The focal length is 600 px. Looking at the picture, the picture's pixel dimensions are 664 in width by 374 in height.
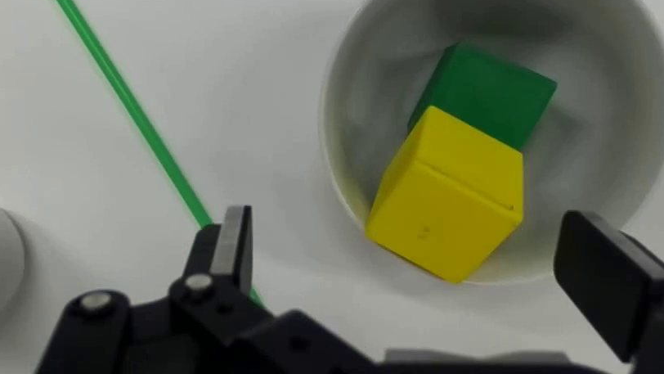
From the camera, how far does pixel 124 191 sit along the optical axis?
0.369 meters

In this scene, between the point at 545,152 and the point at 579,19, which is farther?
the point at 545,152

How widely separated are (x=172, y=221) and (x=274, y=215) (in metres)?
0.065

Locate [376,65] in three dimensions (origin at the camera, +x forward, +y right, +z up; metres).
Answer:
(0.335, 0.025, 0.068)

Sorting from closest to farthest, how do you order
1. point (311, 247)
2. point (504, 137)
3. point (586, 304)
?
point (586, 304) < point (504, 137) < point (311, 247)

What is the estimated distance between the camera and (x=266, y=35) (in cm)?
34.4

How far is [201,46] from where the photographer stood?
0.348 meters

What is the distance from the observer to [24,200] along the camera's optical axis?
37.4cm

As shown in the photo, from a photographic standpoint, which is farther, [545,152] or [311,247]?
[311,247]

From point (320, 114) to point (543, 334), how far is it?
0.200 metres

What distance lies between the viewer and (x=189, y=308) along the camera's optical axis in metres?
0.110

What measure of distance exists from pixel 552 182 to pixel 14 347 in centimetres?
35.8

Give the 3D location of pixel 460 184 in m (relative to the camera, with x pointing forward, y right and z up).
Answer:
(0.233, 0.049, 0.001)

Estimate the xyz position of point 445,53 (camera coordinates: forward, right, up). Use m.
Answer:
(0.329, 0.061, 0.073)

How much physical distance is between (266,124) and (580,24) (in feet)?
0.584

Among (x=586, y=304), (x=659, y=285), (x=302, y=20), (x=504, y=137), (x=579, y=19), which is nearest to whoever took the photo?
(x=659, y=285)

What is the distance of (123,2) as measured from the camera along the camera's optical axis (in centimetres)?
34.6

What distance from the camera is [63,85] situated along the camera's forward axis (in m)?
0.358

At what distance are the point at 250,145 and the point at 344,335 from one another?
5.23 inches

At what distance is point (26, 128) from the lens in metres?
0.365

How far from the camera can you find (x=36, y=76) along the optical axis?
14.08 inches

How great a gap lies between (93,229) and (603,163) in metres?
0.302
